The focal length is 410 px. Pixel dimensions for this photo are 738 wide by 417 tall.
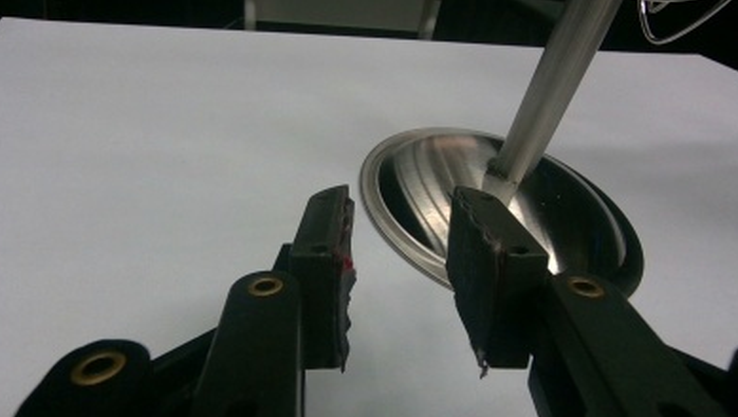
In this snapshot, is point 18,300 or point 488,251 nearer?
point 488,251

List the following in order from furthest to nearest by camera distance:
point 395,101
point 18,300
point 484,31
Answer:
point 484,31 → point 395,101 → point 18,300

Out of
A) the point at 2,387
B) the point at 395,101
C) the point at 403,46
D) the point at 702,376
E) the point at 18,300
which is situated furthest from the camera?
the point at 403,46

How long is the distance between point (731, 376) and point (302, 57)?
1.090 feet

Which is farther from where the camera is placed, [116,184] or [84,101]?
[84,101]

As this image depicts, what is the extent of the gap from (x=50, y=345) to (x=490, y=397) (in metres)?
0.14

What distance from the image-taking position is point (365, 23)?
65.62 inches

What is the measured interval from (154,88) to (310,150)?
11.4cm

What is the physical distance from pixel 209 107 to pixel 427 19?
1658 millimetres

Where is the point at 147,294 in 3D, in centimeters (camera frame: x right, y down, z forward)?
(-7.8, 3.0, 14.3)

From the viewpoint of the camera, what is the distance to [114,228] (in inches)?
6.44

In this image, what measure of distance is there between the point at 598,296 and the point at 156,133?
221mm

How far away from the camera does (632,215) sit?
239mm

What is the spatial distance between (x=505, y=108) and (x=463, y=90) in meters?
0.04

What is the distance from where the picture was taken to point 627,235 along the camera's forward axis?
214 mm

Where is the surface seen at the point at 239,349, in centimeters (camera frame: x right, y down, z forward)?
(-1.8, 1.9, 5.6)

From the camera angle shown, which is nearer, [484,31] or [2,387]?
[2,387]

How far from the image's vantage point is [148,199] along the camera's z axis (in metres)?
0.18

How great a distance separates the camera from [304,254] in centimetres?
7.4

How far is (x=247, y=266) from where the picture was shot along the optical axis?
0.529ft

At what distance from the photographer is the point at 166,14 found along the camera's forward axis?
1.45 m

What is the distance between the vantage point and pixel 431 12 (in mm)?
1681

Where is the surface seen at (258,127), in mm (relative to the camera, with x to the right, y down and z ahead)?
(-65, -47, 242)
